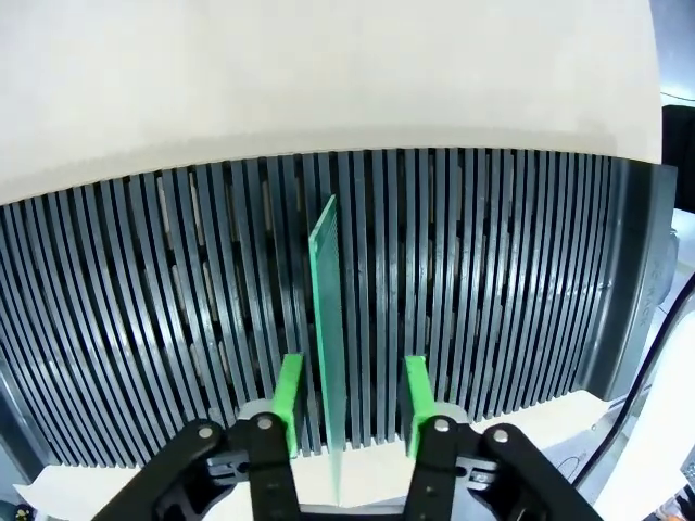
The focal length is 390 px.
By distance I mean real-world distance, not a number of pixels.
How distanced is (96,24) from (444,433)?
235 mm

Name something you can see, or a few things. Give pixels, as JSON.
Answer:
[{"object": "green BCB", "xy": [327, 315]}]

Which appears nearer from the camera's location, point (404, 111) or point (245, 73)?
point (245, 73)

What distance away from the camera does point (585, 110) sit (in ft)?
0.681

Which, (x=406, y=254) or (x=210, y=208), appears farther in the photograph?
(x=406, y=254)

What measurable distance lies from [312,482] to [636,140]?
1.172ft

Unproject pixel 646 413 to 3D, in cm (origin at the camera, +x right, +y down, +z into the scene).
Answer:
(38.4, 18.4, 36.7)

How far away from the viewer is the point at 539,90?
7.78 inches

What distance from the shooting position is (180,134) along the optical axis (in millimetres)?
170

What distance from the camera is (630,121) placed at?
0.217m

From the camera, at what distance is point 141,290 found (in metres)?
0.170

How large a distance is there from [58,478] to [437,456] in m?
0.318

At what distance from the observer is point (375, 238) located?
0.613 feet

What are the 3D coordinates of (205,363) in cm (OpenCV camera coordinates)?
(-7.4, 4.9, 19.0)

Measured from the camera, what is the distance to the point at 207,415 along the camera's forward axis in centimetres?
20.3

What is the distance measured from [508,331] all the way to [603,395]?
0.372 feet

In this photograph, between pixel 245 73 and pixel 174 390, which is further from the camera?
pixel 174 390

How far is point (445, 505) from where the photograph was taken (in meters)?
0.073
